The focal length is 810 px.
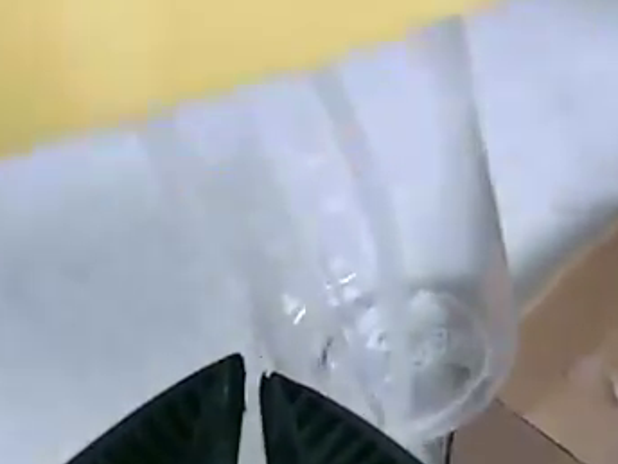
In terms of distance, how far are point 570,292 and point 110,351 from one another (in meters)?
0.152

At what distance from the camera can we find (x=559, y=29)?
15.98 inches

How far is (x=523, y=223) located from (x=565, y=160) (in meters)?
0.042

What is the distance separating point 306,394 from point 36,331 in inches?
7.20

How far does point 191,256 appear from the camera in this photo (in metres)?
0.309

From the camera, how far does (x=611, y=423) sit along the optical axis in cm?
23.7

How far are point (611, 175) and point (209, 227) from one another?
160 millimetres

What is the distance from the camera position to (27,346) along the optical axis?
0.282 metres

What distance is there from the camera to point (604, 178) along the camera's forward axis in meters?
0.321

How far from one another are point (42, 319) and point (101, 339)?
0.026 m

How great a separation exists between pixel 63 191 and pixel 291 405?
24.5cm

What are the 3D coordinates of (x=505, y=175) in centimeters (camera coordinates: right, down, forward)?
(7.9, -2.2, 32.8)

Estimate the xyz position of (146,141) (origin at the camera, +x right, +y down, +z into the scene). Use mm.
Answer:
(-73, -41, 369)

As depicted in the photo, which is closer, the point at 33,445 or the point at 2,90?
the point at 2,90

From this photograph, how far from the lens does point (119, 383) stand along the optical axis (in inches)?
10.43

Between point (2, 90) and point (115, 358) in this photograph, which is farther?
point (115, 358)

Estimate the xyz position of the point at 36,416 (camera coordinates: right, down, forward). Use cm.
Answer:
(-8.8, 5.9, 25.8)

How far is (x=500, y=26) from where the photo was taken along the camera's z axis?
414 millimetres

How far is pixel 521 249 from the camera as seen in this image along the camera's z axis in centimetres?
29.6

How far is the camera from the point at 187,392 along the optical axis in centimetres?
12.9
